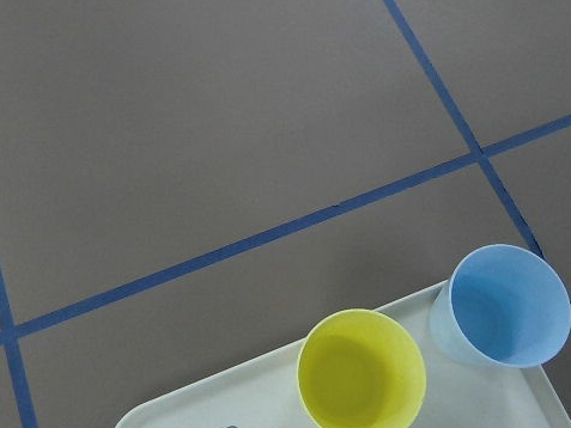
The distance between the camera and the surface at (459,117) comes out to 49 centimeters.
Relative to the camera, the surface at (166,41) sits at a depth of 51 centimeters.
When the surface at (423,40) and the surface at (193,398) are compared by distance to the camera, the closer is the surface at (193,398).
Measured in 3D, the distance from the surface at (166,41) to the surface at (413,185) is 26 centimeters.
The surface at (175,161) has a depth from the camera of 46 centimeters.
